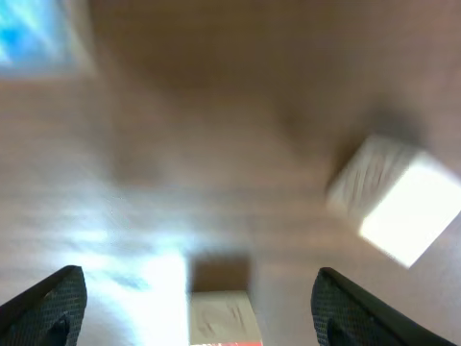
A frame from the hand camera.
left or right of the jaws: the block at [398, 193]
The answer is right.
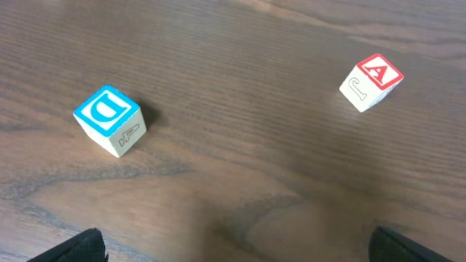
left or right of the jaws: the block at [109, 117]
The answer is left.
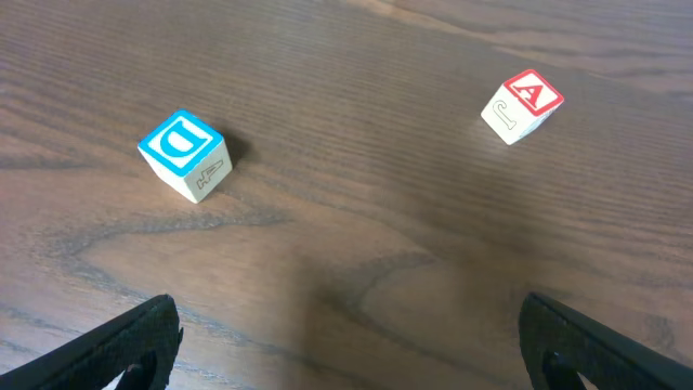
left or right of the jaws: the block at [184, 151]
The answer is left.
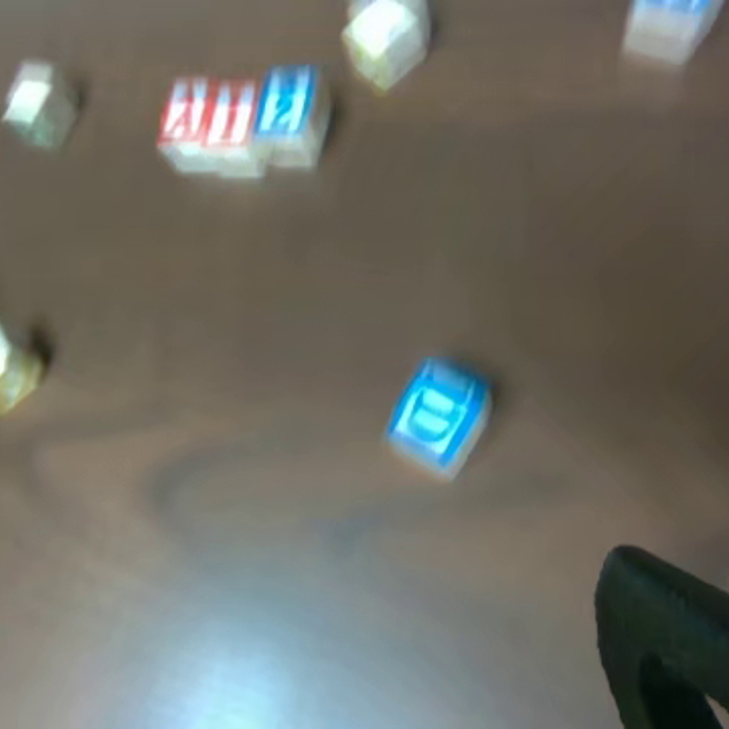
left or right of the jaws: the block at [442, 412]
The answer is right.
